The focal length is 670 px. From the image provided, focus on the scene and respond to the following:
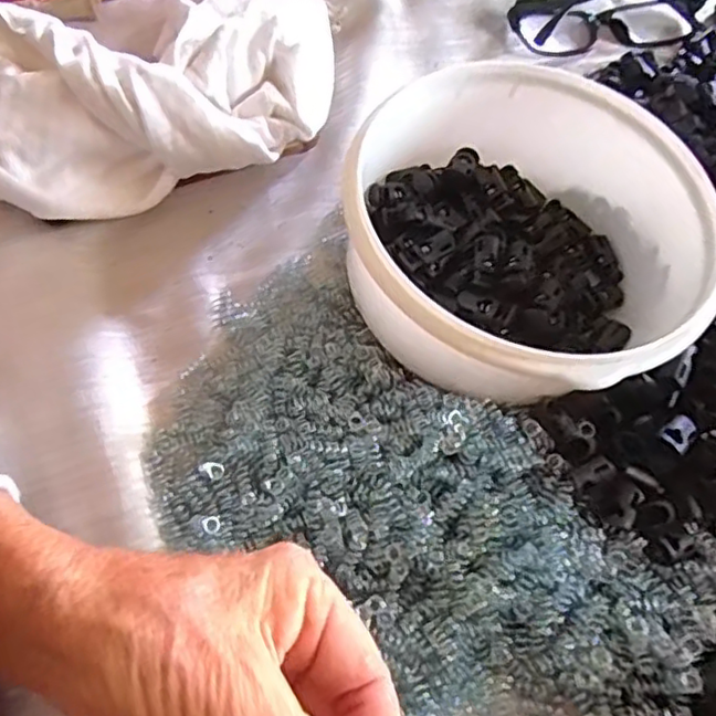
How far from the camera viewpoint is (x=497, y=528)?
0.295 meters

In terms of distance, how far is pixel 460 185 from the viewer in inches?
14.24

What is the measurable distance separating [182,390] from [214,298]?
0.052 meters

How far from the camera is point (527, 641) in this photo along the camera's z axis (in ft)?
0.979

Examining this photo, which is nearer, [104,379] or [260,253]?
[104,379]

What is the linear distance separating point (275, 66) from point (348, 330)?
14.8cm

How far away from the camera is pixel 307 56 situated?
1.160 feet

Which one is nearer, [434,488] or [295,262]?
[434,488]

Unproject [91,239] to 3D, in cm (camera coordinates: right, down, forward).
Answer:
(-14.3, -6.4, 33.4)

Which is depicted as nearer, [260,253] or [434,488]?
[434,488]

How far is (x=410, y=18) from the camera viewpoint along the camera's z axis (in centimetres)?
41.8

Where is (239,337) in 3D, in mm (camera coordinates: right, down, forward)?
(-62, -12, 331)

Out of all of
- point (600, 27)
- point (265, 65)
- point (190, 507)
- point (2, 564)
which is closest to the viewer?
point (2, 564)

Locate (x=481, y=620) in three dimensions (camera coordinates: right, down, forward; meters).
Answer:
(0.046, 0.104, 0.297)

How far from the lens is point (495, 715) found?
302 mm

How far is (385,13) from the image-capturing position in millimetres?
412

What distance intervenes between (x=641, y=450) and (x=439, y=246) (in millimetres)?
122

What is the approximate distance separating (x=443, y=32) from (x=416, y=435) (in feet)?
0.898

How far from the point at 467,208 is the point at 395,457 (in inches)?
5.52

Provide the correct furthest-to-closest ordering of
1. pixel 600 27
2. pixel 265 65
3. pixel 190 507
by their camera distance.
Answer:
pixel 600 27 → pixel 265 65 → pixel 190 507

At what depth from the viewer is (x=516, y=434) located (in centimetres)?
31.2

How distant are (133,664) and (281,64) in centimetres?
28.8

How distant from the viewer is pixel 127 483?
0.967ft
